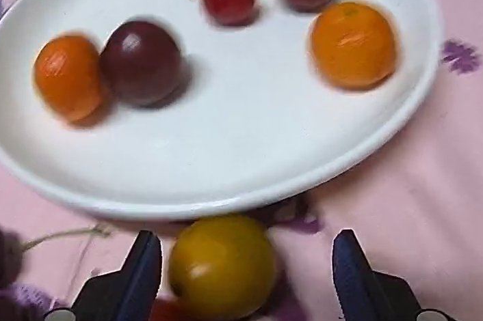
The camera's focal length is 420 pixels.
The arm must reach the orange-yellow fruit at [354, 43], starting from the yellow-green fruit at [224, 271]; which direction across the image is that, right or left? right
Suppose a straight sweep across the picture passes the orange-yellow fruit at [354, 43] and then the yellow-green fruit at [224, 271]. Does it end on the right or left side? left
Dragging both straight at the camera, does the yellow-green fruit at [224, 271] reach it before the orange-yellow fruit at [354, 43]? yes
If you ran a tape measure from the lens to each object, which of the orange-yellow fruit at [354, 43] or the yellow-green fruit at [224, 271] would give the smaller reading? the yellow-green fruit
